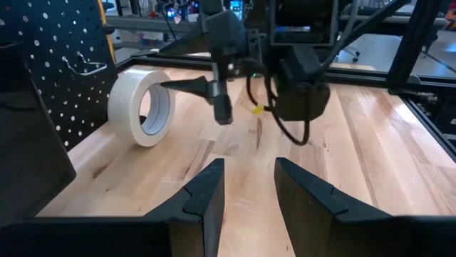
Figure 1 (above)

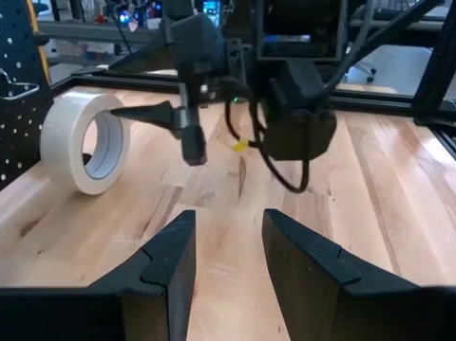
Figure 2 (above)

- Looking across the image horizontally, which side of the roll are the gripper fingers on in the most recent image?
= right
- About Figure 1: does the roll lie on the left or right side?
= left
